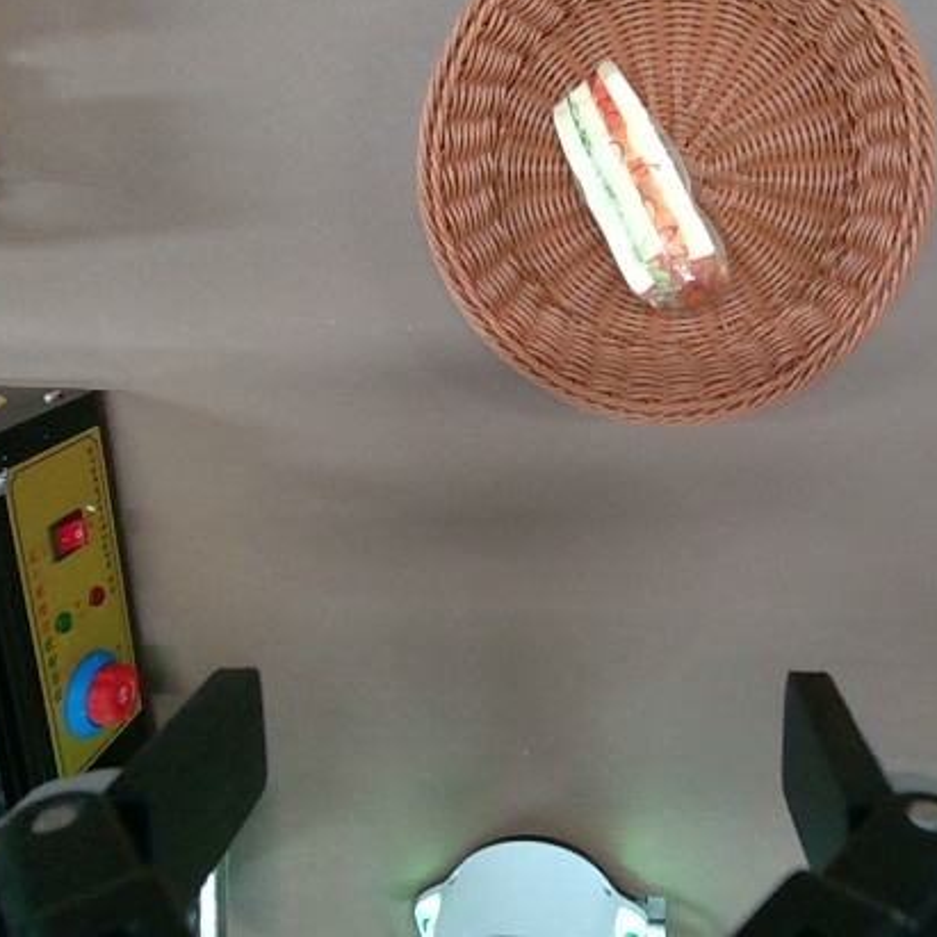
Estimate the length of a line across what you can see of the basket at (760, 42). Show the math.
Physical size ≈ 29.0 cm
Edge pixels: (420, 157), (935, 157)
Size in pixels = 935 - 420 = 515 px
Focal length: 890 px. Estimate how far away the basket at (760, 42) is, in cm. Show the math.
Distance = focal length × physical size / size in pixels = 890 × 29.0 / 515 = 50.1 cm
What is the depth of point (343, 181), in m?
0.571
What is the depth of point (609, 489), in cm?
61.6
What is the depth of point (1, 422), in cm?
53.9
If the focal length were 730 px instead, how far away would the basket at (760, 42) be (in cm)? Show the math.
Distance = focal length × physical size / size in pixels = 730 × 29.0 / 515 = 41.1 cm
